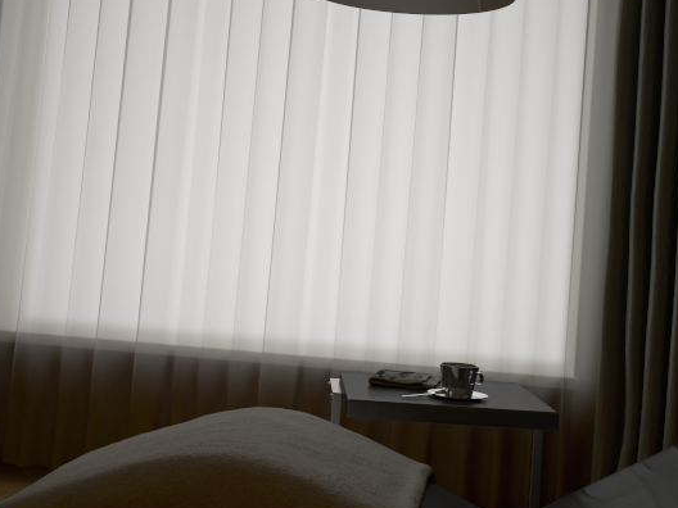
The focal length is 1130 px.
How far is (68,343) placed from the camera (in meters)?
3.87

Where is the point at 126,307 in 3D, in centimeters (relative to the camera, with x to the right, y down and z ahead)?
(-72, 18, 389)

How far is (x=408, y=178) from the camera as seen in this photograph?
3767 mm

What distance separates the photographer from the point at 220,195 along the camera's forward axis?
3812 millimetres

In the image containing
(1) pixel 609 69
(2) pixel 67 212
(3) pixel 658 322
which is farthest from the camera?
(2) pixel 67 212

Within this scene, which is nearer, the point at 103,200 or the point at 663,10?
the point at 663,10

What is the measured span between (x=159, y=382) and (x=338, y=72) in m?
1.20

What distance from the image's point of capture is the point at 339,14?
12.4ft

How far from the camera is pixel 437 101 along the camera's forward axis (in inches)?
147

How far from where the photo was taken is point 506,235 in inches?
147

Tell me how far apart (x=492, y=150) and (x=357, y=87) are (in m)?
0.50

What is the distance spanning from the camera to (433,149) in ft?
12.3

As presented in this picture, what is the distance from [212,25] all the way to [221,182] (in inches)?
21.2

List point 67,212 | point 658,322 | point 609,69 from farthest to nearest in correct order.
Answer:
1. point 67,212
2. point 609,69
3. point 658,322

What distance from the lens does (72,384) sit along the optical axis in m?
3.89

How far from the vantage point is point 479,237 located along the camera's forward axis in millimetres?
3701

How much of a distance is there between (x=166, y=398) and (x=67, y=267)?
0.56 m

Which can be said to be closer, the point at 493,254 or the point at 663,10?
the point at 663,10

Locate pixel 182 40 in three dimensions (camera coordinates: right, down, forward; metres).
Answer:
(-0.53, -0.73, 3.82)

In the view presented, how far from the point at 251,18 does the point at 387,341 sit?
1185 mm

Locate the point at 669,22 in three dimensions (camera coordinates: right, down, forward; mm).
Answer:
(1010, -707, 3392)

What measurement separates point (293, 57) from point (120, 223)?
0.81 metres
